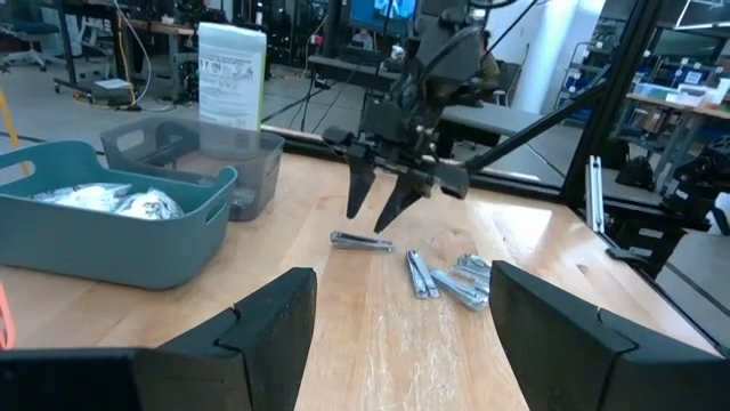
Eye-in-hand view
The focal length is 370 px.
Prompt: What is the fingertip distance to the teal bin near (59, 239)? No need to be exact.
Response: I estimate 12 inches.

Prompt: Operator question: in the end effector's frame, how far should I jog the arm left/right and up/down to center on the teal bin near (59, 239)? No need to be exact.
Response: It's 10 inches to the left and 3 inches down in the gripper's frame.

